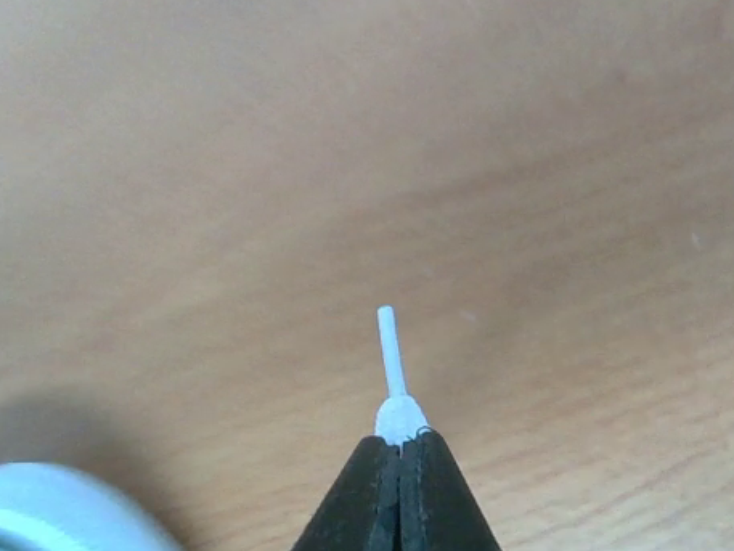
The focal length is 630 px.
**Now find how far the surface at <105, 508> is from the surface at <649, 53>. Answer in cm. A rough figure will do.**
Around 18 cm, point to point.

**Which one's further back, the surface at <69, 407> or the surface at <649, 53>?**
the surface at <69, 407>

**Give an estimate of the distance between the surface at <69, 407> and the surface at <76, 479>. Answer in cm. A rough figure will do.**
Somewhere around 3 cm.

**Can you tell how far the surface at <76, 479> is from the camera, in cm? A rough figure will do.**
17 cm, roughly.

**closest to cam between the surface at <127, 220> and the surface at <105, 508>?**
The surface at <105, 508> is in front.

